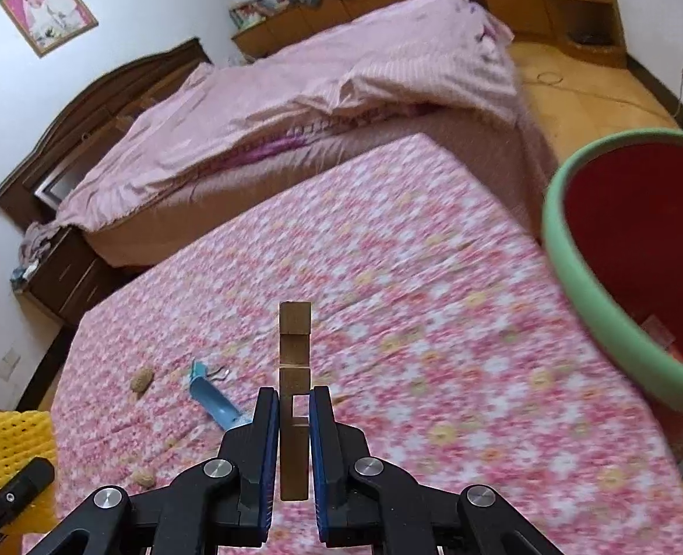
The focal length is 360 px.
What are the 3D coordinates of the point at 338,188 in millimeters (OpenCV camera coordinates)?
(-2, -95, 378)

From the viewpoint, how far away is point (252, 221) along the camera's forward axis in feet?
1.338

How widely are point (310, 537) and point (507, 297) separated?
17.9 cm

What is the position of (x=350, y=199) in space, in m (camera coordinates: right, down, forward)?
(0.010, -0.078, 0.356)

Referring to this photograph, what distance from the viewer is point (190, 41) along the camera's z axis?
2337 mm

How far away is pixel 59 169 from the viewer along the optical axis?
60.18 inches

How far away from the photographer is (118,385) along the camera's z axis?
31.2 cm

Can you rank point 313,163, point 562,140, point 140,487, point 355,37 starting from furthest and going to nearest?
point 355,37, point 562,140, point 313,163, point 140,487

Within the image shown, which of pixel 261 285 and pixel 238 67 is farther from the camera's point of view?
pixel 238 67

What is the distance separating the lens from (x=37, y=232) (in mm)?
1379

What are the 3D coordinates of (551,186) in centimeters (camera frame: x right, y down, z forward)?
(15.6, -6.8, 22.7)

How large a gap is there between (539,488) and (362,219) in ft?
0.842

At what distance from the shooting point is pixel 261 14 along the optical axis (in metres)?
2.717

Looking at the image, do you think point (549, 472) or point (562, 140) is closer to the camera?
point (549, 472)

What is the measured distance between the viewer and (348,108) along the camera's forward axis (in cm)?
70.5

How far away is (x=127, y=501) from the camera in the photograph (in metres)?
0.057

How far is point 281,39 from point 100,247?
2483 mm

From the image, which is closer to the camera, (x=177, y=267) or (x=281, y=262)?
(x=281, y=262)

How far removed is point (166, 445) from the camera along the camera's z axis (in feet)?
0.765

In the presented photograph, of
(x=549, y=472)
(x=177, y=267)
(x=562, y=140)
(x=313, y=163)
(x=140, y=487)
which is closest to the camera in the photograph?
(x=549, y=472)

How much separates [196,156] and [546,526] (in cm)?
113.9

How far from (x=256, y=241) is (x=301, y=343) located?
273 mm

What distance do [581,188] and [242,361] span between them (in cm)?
31.1
